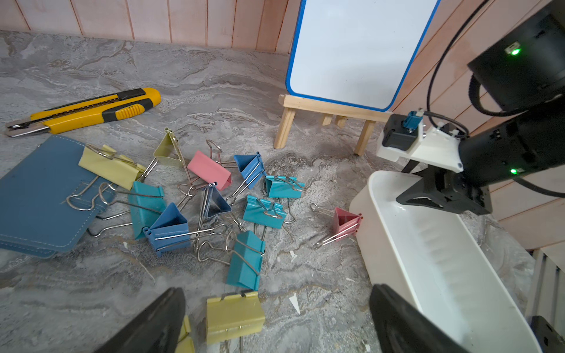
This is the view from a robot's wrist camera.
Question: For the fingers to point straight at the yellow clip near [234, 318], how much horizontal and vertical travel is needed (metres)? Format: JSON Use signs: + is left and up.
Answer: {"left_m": 0.038, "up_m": -0.092}

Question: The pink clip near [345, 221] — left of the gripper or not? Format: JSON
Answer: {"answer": false}

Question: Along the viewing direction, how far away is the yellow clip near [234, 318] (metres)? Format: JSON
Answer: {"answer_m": 0.174}

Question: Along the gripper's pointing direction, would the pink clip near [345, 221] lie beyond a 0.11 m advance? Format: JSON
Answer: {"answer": true}

